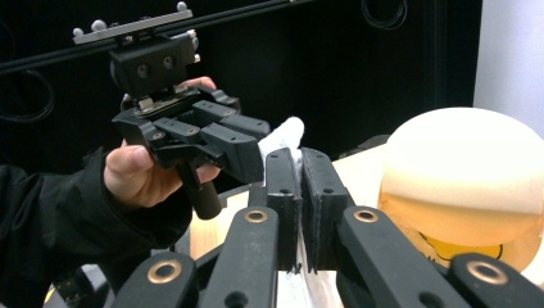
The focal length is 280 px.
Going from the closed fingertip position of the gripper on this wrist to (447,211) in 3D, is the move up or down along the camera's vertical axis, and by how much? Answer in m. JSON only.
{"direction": "down", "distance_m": 0.032}

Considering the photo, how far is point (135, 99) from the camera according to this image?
205mm

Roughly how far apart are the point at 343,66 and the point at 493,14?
824mm

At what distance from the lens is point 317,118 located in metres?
1.601

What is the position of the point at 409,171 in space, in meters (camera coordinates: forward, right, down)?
(0.196, 0.097, 0.012)

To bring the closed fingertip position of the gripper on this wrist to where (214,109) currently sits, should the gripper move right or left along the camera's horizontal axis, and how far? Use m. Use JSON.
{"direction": "left", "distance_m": 0.048}

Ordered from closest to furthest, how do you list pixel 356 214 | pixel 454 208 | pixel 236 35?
pixel 356 214 → pixel 454 208 → pixel 236 35

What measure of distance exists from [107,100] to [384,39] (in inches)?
59.60

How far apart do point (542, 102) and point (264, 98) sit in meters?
1.379

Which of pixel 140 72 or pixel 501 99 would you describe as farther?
pixel 501 99

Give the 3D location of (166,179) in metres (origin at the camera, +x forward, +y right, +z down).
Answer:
(0.280, -0.106, 0.025)

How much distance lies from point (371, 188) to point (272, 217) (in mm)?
503

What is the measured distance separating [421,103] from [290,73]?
2.896 ft

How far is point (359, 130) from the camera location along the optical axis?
1.712m

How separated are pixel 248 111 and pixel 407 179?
1.330m

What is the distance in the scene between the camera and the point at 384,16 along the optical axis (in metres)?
1.514

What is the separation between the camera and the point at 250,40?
1.357m

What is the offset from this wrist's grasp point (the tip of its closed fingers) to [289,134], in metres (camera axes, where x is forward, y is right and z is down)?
(0.003, -0.001, -0.015)

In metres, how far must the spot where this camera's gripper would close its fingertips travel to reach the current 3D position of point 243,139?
0.039

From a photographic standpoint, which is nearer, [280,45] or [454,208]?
[454,208]

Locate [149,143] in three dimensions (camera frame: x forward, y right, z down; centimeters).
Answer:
(17.4, -7.6, -0.7)

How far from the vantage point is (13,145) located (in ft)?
4.476

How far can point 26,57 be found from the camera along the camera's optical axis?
1224mm

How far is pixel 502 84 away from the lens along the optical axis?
1.518 meters

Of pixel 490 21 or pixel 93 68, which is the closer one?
pixel 93 68

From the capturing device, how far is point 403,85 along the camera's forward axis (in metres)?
1.673

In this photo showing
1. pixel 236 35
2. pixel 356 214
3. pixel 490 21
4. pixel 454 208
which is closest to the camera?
pixel 356 214
